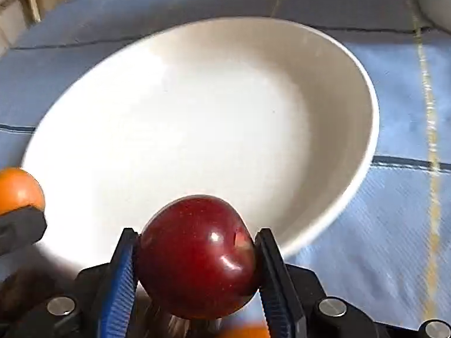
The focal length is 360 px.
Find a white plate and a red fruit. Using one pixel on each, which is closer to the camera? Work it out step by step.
White plate: at (256, 113), depth ~ 26.8 cm
Red fruit: at (194, 259), depth ~ 9.7 cm
Comparison: 9.7 < 26.8
Answer: red fruit
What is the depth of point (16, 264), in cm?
24.4
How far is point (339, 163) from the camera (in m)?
0.197
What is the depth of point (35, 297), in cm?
19.7
